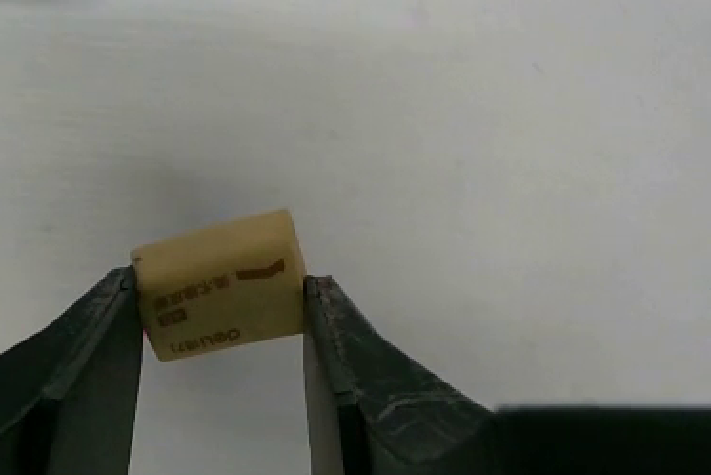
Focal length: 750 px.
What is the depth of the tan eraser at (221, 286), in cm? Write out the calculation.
Physical size ≈ 2.3 cm
Edge pixels: (209, 228), (234, 346)
Size in pixels = sqrt((234 - 209)^2 + (346 - 228)^2) = 121 px
Depth = focal length * physical size / size in pixels = 750 * 2.3 / 121 = 14.3 cm
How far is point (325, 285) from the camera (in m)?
0.13
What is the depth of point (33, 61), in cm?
22.6
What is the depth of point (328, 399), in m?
0.10
